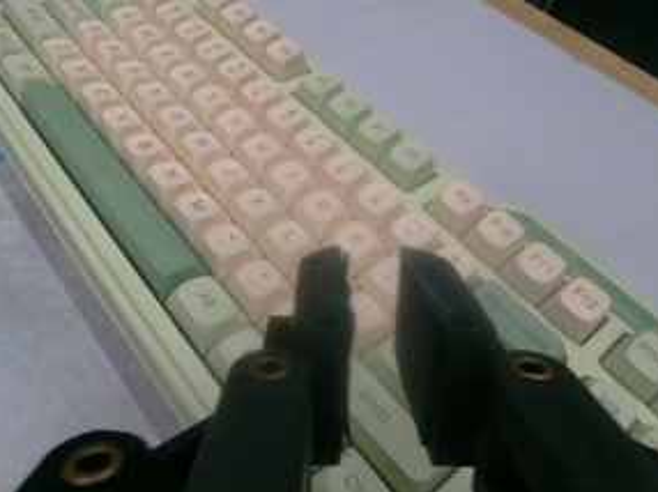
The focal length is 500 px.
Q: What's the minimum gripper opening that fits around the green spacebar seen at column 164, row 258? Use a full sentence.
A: The physical width of the green spacebar seen at column 164, row 258 comes out to 1.8 centimeters.
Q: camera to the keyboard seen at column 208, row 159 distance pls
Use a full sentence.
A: In camera coordinates, the keyboard seen at column 208, row 159 has a depth of 19.3 centimeters.
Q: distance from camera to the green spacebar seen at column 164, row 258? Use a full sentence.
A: The distance between the lens and the green spacebar seen at column 164, row 258 is 16.1 centimeters.
